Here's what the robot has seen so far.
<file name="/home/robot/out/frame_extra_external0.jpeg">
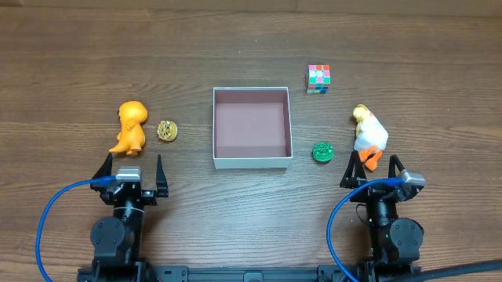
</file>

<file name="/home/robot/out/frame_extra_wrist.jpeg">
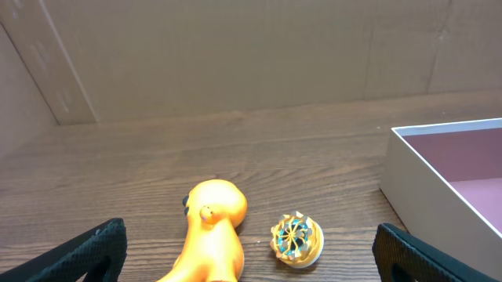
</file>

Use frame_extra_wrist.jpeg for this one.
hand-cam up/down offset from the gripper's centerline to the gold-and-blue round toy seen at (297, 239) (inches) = down by 4.8
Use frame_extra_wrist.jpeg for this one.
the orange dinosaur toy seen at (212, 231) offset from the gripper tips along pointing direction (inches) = 3.8
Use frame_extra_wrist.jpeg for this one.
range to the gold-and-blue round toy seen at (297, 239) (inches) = 9.7
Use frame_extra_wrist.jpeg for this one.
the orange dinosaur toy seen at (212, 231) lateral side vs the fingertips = left
